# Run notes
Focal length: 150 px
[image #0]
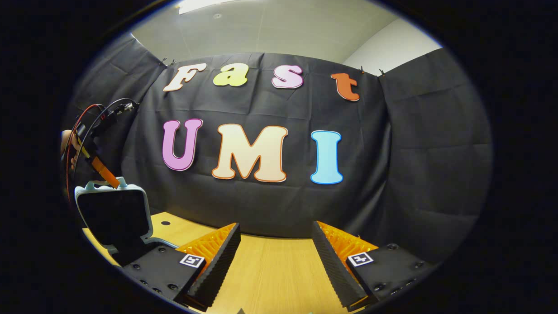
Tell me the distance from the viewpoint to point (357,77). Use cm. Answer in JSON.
{"value_cm": 82.4}
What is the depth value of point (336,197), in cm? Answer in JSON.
{"value_cm": 66.6}
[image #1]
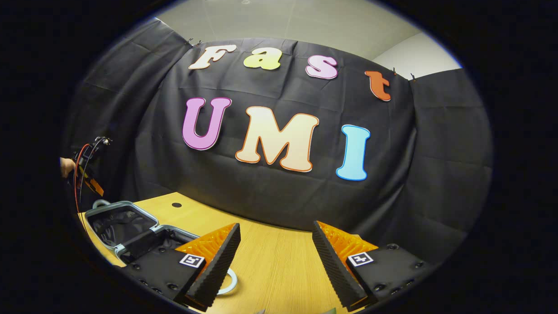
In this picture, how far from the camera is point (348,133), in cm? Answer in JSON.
{"value_cm": 65.0}
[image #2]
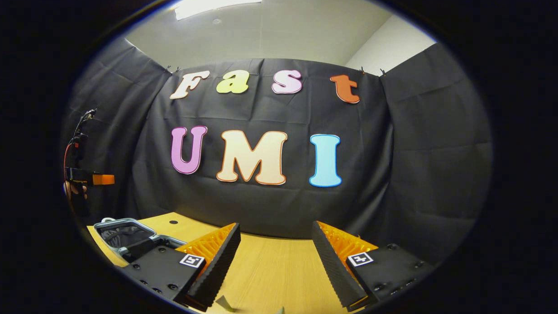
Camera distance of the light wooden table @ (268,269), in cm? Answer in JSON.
{"value_cm": 38.0}
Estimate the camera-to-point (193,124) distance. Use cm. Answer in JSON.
{"value_cm": 73.0}
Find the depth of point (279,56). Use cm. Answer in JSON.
{"value_cm": 183.8}
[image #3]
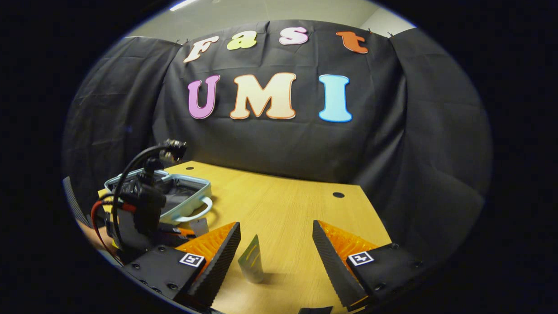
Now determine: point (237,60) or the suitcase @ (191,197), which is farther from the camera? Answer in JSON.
{"value": "point (237,60)"}
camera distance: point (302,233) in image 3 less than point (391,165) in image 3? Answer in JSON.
{"value": true}
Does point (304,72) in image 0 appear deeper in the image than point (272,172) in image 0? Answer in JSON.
{"value": true}
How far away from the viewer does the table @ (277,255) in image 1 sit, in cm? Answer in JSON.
{"value_cm": 41.4}
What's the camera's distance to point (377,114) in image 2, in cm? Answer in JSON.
{"value_cm": 75.6}
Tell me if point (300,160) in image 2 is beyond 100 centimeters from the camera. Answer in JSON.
{"value": false}
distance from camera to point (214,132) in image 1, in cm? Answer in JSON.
{"value_cm": 61.8}
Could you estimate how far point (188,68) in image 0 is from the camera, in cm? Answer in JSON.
{"value_cm": 73.5}
